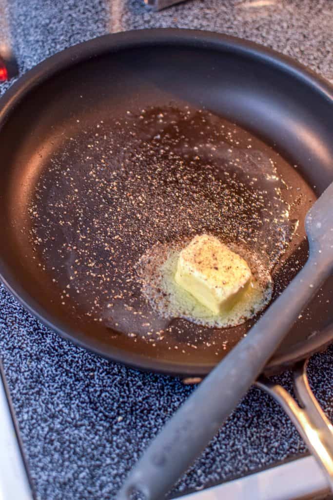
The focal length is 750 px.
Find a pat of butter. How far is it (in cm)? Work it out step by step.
Position in the image: (212, 273)
Edge pixels: (186, 246), (238, 299)
Span in pixels = sqrt((238 - 186)**2 + (299 - 246)**2) = 74 px
Actual span ~ 4.3 cm
Distance = focal length * actual span / span in pixels = 750 * 4.3 / 74 = 43.6 cm
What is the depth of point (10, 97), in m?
0.484
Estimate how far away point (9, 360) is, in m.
0.431
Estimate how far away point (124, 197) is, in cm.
48.9
